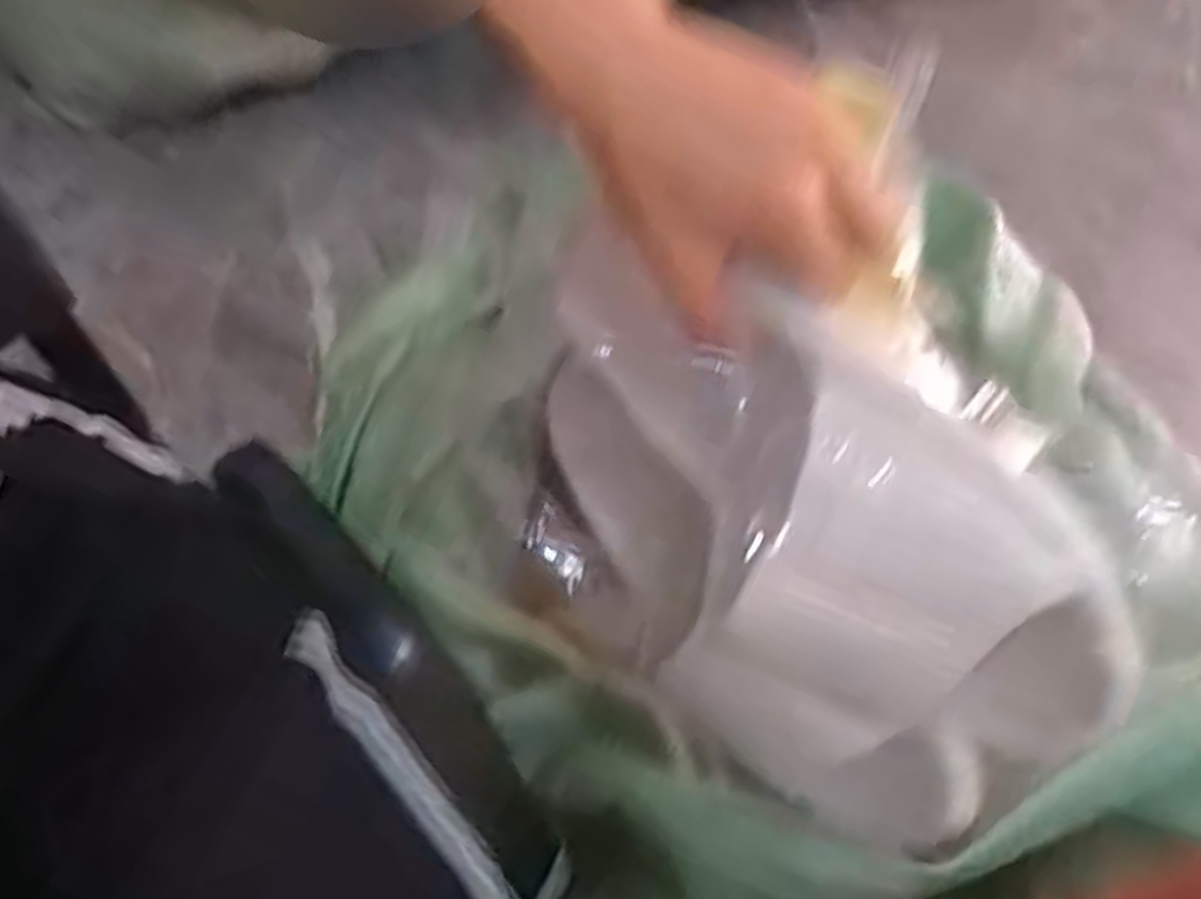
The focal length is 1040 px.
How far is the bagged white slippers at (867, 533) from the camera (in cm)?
47.1
